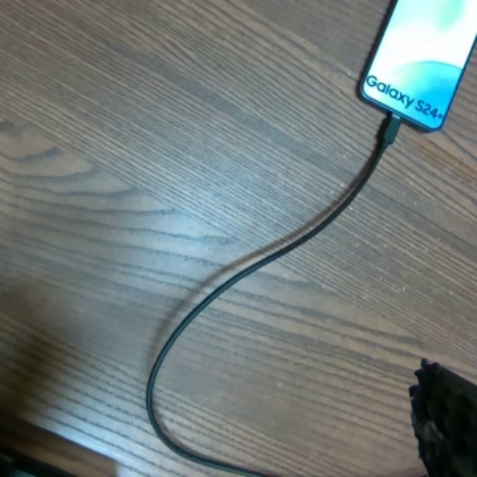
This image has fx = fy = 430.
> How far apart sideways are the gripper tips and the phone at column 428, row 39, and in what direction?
Roughly 19.4 centimeters to the right.
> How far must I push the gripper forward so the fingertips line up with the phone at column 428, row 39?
Roughly 30.2 centimeters.
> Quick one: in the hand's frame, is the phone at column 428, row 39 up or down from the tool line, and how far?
Go 6.6 centimeters up.
